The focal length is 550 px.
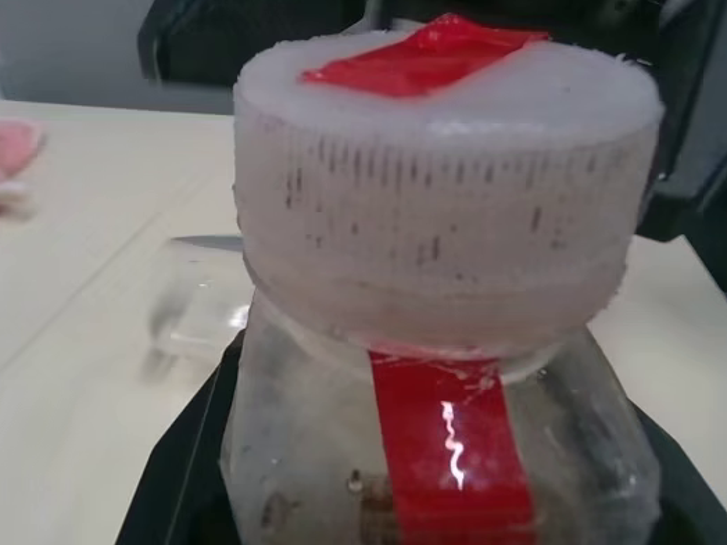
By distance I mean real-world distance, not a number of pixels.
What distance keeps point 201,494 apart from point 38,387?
0.878 ft

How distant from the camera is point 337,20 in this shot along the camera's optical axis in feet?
0.304

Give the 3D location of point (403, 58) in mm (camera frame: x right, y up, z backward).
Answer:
(4, 24, -63)

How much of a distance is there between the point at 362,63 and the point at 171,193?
45.0cm

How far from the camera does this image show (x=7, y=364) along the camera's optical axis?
29.2 centimetres

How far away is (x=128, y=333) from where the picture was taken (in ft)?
1.030

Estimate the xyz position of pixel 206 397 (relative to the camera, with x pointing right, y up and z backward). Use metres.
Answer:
(-0.020, -0.016, -0.068)

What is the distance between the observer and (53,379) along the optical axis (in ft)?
0.926

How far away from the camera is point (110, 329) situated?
1.043ft

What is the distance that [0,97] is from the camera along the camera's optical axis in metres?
0.786

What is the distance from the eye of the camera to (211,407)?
0.221 ft

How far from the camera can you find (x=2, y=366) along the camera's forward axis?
0.949 ft

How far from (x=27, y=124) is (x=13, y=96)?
0.249 m

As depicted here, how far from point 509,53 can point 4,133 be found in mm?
635

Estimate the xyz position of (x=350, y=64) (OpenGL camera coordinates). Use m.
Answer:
(-0.002, 0.024, -0.062)

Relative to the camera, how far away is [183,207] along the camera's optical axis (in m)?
0.455
